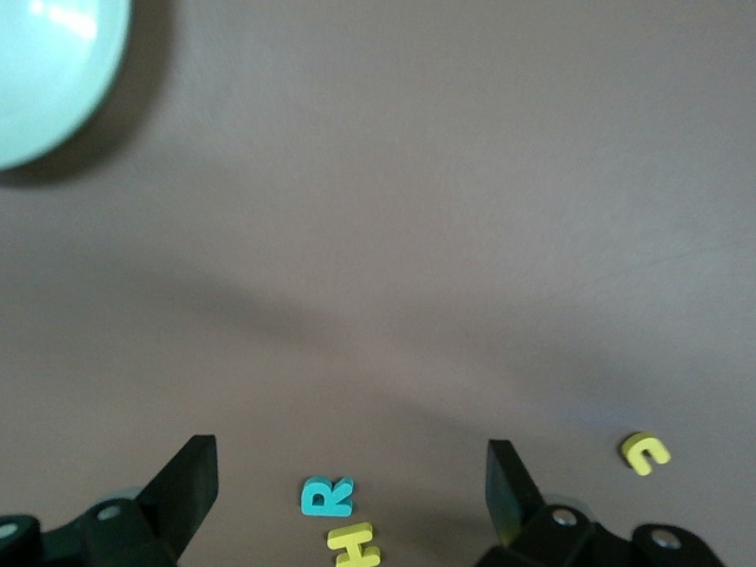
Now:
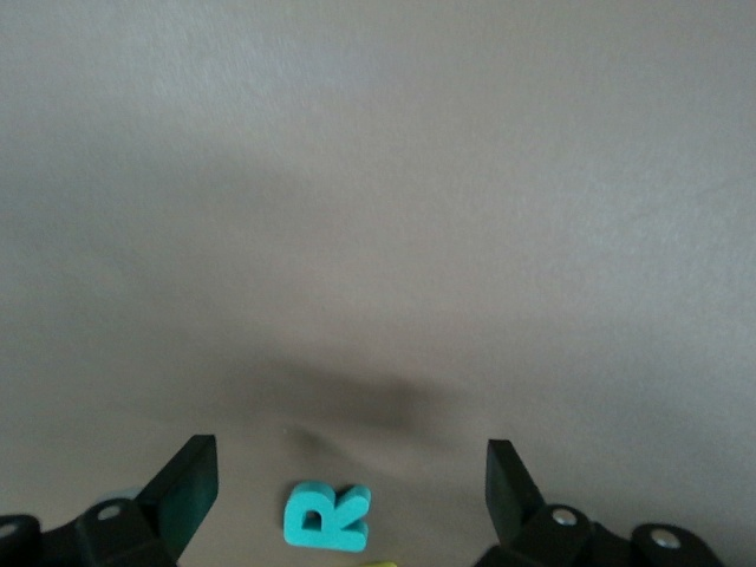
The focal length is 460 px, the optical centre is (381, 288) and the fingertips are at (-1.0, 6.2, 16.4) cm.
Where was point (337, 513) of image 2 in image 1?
[334, 494]
